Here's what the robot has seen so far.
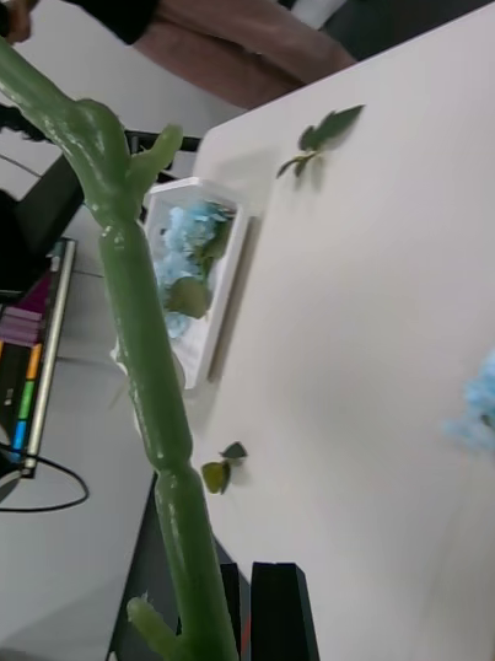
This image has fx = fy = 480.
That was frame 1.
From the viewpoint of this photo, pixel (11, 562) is 249.8cm away.
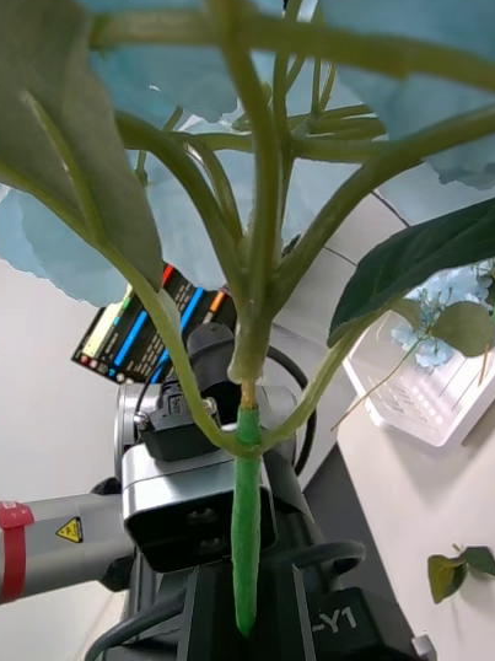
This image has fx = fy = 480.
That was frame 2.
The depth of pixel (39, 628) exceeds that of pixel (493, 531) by 243.9cm.
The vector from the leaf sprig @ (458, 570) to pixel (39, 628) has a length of 331.9cm.
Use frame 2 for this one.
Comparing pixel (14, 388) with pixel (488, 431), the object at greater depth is pixel (14, 388).
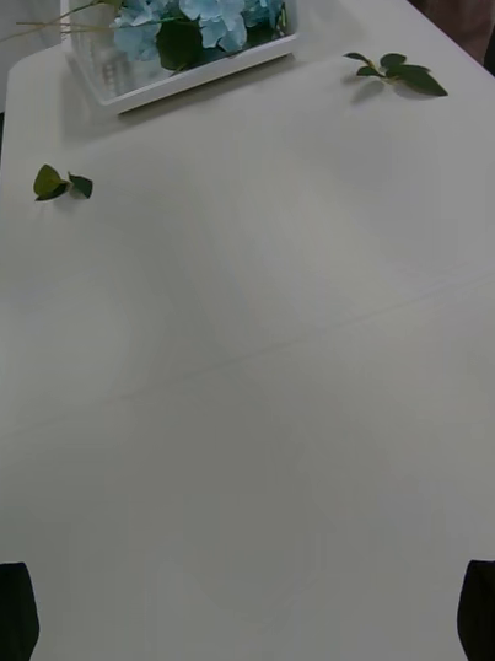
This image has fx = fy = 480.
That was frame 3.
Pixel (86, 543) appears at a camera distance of 41.7cm.
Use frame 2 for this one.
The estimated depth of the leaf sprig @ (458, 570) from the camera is 56.3cm.
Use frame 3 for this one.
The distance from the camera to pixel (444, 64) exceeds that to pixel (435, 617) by 35.5cm.
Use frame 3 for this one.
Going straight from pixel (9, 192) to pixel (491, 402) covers 72.5cm.
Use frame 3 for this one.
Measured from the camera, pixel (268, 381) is 46.9cm away.
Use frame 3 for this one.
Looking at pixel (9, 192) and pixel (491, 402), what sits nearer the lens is pixel (491, 402).
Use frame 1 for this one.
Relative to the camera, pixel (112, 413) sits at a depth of 262.1cm.
